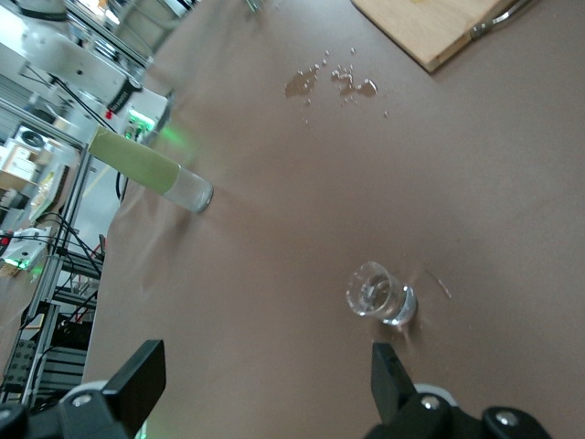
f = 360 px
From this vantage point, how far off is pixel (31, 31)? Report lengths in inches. 35 inches
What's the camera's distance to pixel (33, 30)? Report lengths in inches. 35 inches
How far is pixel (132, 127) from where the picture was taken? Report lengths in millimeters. 1144 millimeters
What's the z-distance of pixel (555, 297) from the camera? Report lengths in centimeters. 28 centimeters
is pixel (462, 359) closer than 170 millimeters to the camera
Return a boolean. false
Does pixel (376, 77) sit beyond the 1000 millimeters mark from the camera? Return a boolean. false
